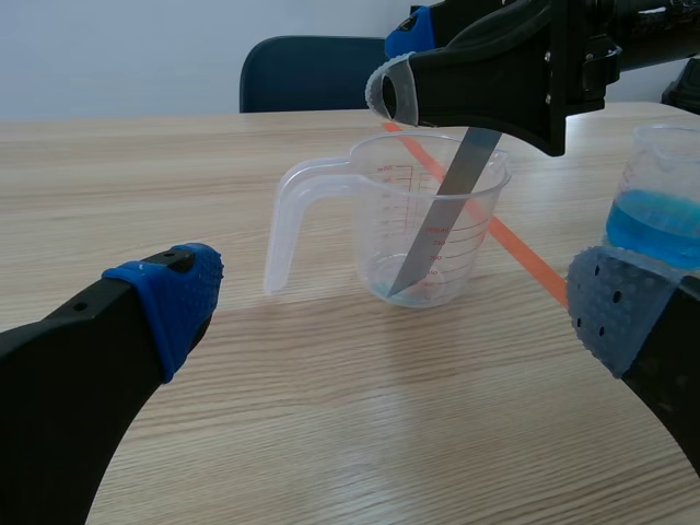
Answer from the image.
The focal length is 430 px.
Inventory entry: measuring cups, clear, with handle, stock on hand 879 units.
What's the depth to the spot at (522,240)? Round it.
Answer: It's about 14 inches away.
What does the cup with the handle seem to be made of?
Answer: It seems to be made of clear plastic.
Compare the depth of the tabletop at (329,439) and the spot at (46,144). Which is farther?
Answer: The spot at (46,144) lies farther out.
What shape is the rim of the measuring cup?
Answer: The rim is round.
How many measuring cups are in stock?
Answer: There are 879 units in stock.
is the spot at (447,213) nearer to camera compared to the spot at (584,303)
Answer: no
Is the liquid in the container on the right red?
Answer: No, the liquid is blue.
